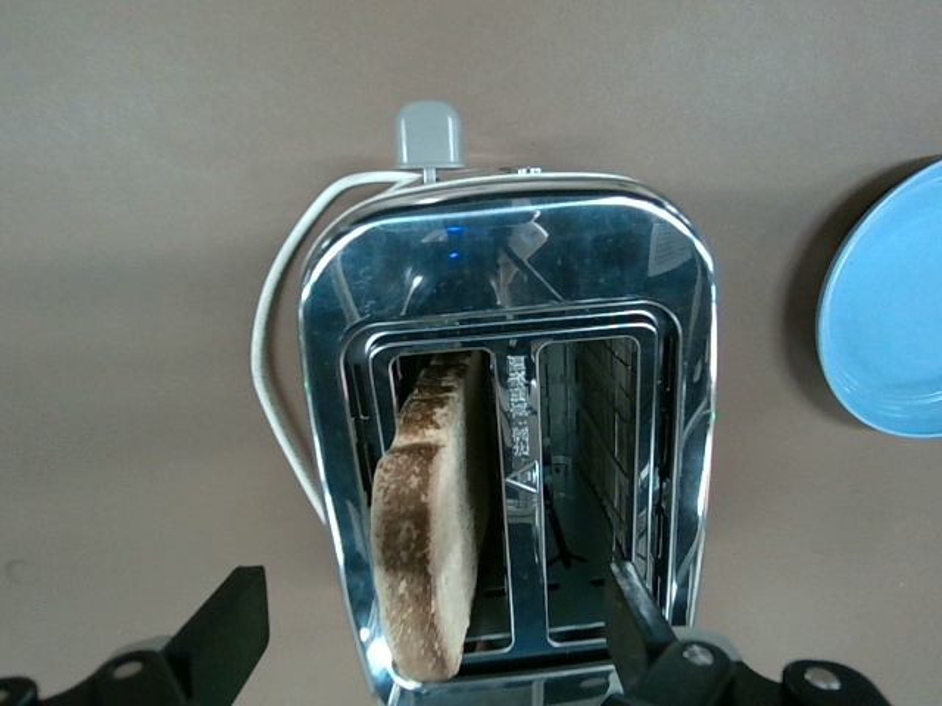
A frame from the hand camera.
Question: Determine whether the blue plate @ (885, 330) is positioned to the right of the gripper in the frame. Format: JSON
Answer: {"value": true}

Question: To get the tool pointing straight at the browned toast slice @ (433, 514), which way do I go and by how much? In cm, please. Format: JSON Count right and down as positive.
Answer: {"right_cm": -0.3, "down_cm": -1.3}

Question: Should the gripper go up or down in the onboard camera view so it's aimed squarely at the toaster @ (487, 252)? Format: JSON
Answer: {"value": "up"}

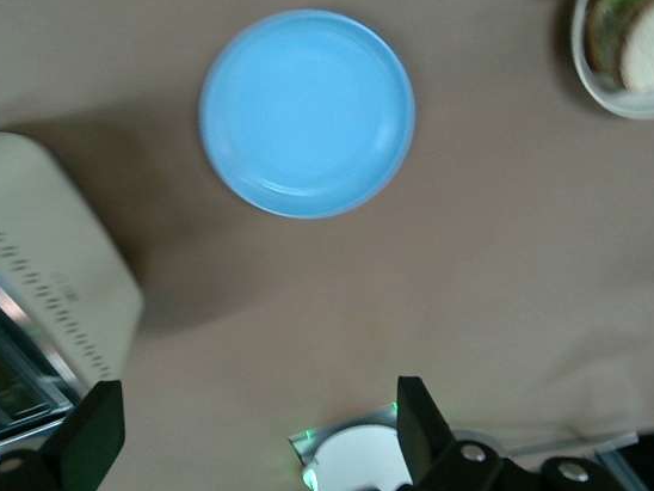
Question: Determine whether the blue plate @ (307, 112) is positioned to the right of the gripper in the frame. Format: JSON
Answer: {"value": true}

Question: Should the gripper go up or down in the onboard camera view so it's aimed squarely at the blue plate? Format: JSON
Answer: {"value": "up"}

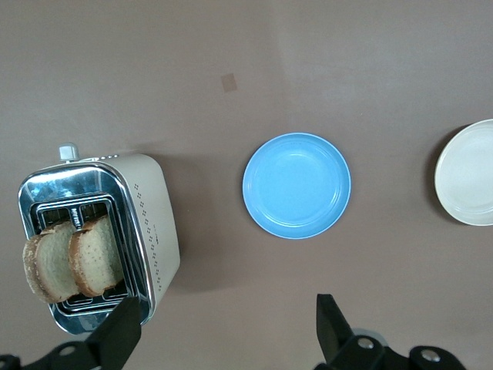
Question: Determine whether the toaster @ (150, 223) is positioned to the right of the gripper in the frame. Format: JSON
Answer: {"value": false}

